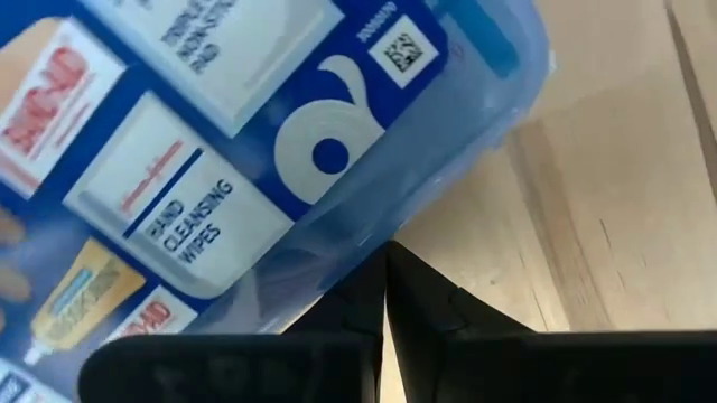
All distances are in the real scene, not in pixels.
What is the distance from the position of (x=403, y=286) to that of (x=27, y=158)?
0.087 meters

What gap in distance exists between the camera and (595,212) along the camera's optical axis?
0.091m

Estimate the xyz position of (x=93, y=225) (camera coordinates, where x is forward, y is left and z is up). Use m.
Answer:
(0.083, 0.061, -0.005)

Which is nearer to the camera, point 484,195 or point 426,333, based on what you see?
point 426,333

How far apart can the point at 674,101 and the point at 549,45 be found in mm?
31

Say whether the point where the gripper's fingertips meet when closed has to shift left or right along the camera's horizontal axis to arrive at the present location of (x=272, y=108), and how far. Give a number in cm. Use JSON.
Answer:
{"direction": "left", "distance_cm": 2.9}

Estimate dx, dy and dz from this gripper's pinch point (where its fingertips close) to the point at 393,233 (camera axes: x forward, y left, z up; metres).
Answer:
(-0.009, 0.001, 0.010)

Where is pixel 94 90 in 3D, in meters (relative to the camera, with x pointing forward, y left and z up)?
(0.075, 0.055, 0.023)

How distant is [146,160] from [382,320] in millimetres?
61

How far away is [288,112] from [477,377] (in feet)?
0.200

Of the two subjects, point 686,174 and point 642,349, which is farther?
point 686,174

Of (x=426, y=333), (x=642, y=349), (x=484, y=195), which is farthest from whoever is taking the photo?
(x=484, y=195)

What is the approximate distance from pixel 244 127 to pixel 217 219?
23 millimetres

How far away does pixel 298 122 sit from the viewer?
80mm

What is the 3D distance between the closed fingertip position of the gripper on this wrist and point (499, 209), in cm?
3.4

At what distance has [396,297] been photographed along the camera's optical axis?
0.284 feet

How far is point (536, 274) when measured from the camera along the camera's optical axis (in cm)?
9.8

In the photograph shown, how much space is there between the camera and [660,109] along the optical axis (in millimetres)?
82

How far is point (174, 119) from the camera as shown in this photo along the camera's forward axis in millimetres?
77

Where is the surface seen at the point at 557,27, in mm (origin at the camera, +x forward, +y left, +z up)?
(83, -46, 40)

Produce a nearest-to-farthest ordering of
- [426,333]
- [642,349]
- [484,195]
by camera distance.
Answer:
1. [642,349]
2. [426,333]
3. [484,195]

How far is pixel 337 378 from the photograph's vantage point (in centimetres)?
3.5

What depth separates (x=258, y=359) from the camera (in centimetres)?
3.4

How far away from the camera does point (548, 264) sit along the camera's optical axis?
0.096 m

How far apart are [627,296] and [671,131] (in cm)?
4.4
